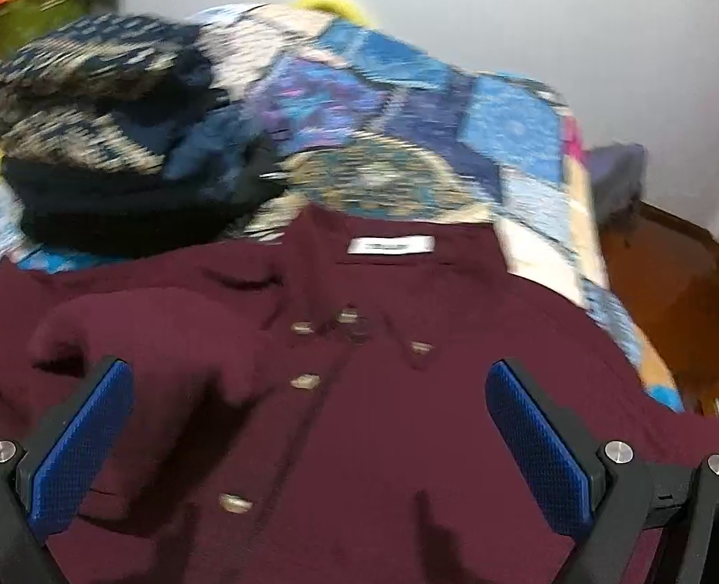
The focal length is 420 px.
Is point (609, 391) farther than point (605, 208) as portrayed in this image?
No

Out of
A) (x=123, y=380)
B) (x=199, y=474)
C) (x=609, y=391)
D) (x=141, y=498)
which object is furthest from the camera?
(x=609, y=391)

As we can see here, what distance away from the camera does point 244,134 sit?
1.332ft

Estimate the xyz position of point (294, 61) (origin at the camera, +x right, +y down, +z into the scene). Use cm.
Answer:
(-9.8, -37.0, 59.8)

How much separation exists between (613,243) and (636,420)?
4.752 feet

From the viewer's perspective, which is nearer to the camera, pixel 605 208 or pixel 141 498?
pixel 141 498

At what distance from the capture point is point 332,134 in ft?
1.50

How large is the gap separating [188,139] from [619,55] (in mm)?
1589

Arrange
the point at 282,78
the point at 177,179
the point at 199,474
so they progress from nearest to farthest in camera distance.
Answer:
the point at 199,474, the point at 177,179, the point at 282,78

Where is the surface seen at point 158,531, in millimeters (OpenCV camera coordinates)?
(-93, 122, 166)

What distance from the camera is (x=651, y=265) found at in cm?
141.7

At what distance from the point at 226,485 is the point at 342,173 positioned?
31.4 cm

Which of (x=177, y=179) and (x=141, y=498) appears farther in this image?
(x=177, y=179)

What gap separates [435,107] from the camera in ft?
2.07

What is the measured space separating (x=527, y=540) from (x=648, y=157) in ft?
6.12

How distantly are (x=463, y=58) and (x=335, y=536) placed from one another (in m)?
1.52

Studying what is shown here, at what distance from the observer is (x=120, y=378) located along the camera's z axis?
0.10 meters

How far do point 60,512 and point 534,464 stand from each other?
0.10 m

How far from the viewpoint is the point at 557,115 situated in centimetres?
70.9

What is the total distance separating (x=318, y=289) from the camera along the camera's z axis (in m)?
0.31

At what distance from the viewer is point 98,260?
0.37 metres

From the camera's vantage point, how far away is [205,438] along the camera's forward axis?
0.22m

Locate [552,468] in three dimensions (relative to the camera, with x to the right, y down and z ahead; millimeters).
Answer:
(43, 39, 80)
